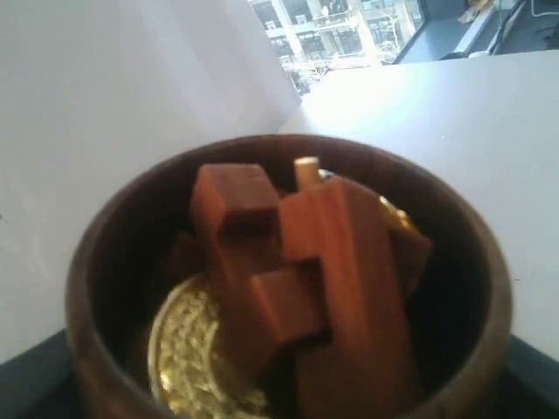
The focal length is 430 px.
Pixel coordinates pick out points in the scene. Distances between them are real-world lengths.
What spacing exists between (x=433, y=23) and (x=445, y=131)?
1.68 m

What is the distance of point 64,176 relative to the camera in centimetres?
46.6

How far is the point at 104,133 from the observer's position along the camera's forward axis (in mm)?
487

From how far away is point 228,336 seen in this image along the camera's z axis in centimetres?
8.1

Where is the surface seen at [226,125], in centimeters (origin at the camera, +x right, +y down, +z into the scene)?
(-7.3, -9.2, 60.6)

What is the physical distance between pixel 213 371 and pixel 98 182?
1.527 ft

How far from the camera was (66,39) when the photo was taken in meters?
0.44

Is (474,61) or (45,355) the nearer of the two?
(45,355)

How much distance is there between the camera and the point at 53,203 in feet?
1.53

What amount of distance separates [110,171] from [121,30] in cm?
15.8

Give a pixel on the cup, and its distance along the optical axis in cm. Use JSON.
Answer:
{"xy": [97, 261], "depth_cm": 8.3}

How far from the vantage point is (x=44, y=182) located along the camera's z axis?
453mm

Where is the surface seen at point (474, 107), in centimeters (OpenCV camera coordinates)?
(22.6, -9.5, 49.9)

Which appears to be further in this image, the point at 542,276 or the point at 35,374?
the point at 542,276

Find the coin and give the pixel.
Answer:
[189,363]

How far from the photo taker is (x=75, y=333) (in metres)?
0.07

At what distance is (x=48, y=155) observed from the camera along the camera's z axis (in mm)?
451

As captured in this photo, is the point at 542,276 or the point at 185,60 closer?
the point at 542,276
